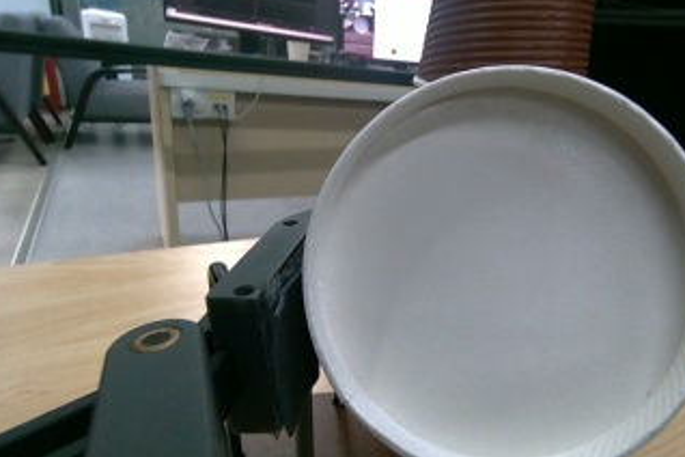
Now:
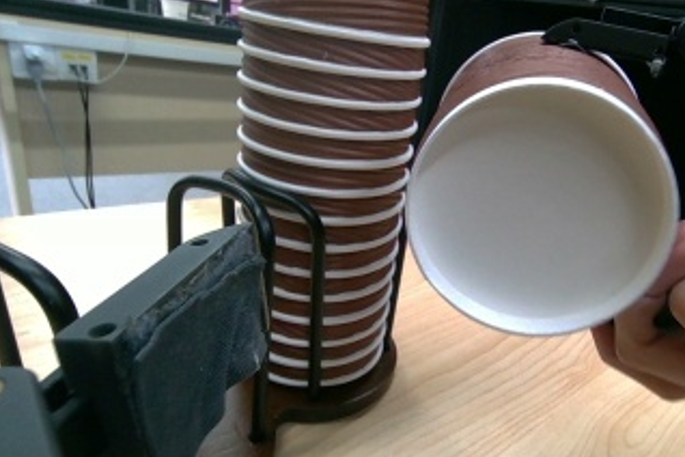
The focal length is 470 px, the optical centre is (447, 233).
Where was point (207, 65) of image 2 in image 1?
[324, 100]
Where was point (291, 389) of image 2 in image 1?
hidden
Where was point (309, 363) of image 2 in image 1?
hidden
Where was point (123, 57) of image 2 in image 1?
[256, 95]
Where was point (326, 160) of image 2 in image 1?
hidden
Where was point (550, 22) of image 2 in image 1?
[659, 45]
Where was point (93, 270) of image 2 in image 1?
hidden
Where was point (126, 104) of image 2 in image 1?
[255, 136]
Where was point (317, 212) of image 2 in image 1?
hidden
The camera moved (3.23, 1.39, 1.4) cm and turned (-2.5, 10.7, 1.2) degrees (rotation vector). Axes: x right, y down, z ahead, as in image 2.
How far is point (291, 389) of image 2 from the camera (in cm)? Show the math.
Same point in image 1: hidden, so can't triangulate
Depth ≈ 26.1 cm
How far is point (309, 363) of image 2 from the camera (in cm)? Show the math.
Same point in image 1: hidden, so can't triangulate
Depth ≈ 24.7 cm
